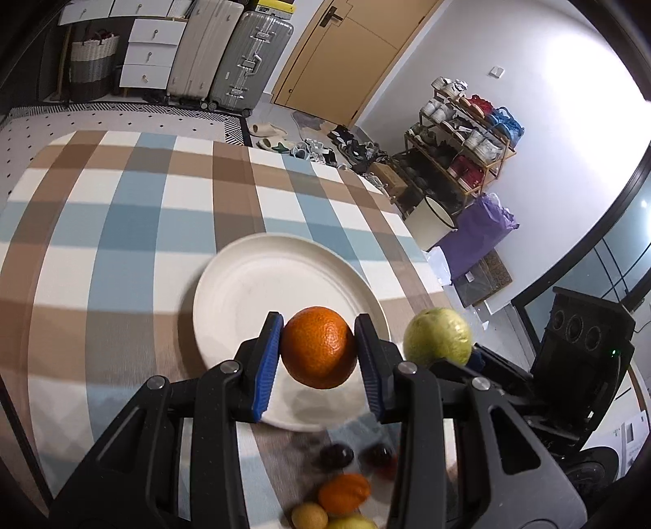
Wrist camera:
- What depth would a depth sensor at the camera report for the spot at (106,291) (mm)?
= 158
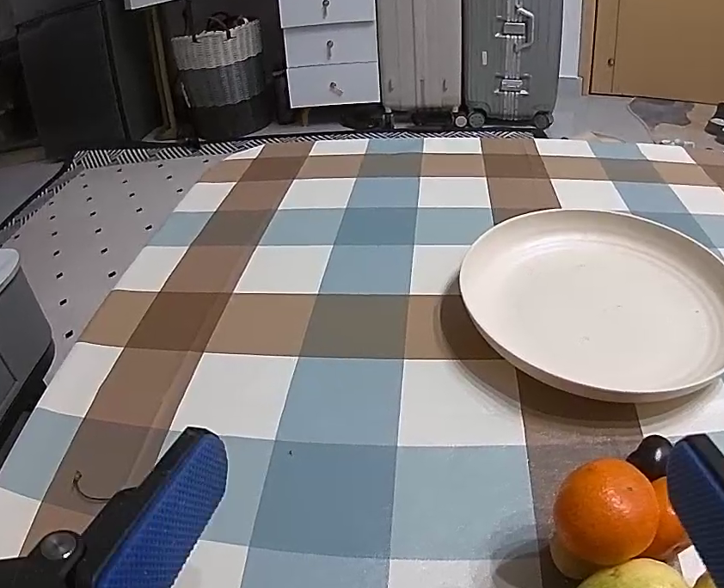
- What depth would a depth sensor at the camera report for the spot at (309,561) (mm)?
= 214
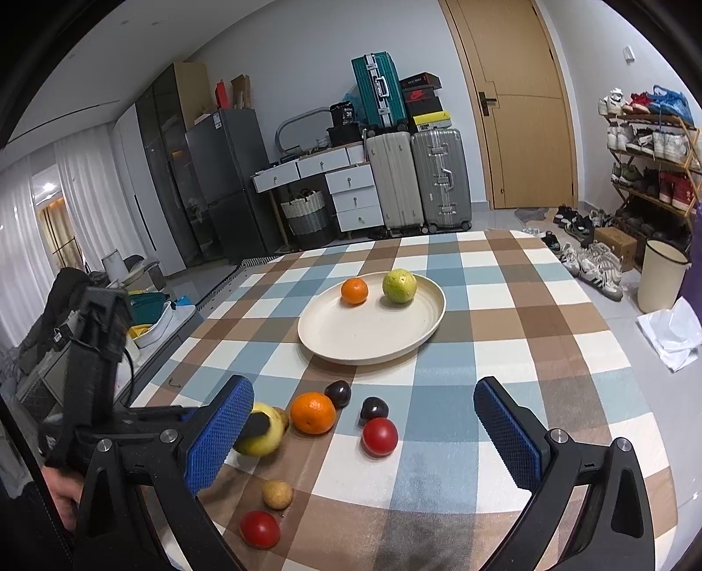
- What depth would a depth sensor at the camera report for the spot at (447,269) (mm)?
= 454
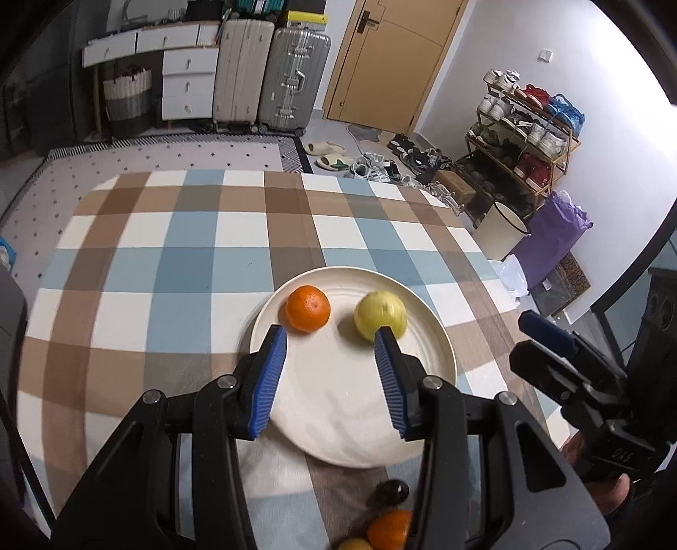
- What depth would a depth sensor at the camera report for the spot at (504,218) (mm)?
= 1019
